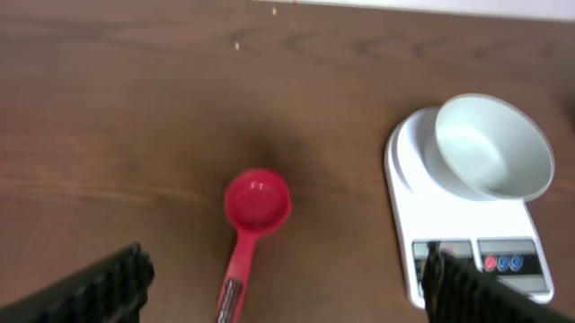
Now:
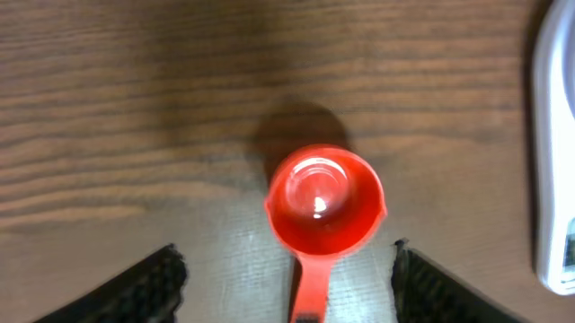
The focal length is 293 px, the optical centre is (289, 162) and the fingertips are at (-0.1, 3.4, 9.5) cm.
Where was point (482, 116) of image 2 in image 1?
[360, 184]
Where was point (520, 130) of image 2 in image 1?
[384, 194]
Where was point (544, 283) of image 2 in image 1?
[411, 300]
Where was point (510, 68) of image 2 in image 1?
[375, 163]
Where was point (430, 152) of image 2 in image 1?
[331, 199]
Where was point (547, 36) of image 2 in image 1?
[387, 147]
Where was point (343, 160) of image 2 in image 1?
[272, 183]
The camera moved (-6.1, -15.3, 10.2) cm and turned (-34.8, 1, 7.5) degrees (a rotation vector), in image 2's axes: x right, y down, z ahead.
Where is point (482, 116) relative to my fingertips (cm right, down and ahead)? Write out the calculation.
In image 1: (360, 184)
Lens distortion: small
Corrected for the turn = (360, 184) rotated by (34.8, -1, -7.5) degrees = (355, -22)
Disparity in y = -22 − 116 = -138 px
Pixels from centre = -22 − 162 = -184 px
Depth = (focal length × move down − pixels from centre × move ahead) / disparity = (293 × (-15.3) − (-184) × 10.2) / (-138) = (-4482.9 − (-1876.8)) / (-138) = -2606.1 / (-138) = 18.9 cm
Right of the camera = (x − centre x) × depth / focal length = (482 − 289) × 18.9 / 293 = 12.4 cm
Down from the camera = (y − centre y) × depth / focal length = (116 − 162) × 18.9 / 293 = -3.0 cm
From the fingertips = (right, down, depth) − fingertips = (12.4, -3.0, 18.9) − (-0.1, 3.4, 9.5) = (12.5, -6.4, 9.4) cm
Between the fingers? no
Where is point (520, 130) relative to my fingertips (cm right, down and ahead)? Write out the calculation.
In image 1: (384, 194)
Lens distortion: small
Corrected for the turn = (384, 194) rotated by (34.8, -1, -7.5) degrees = (382, -12)
Disparity in y = -12 − 130 = -142 px
Pixels from centre = -12 − 162 = -174 px
Depth = (focal length × move down − pixels from centre × move ahead) / disparity = (293 × (-15.3) − (-174) × 10.2) / (-142) = (-4482.9 − (-1774.8)) / (-142) = -2708.1 / (-142) = 19.1 cm
Right of the camera ≈ 15.3 cm
Down from the camera ≈ -2.1 cm
From the fingertips = (right, down, depth) − fingertips = (15.3, -2.1, 19.1) − (-0.1, 3.4, 9.5) = (15.4, -5.5, 9.6) cm
Between the fingers? no
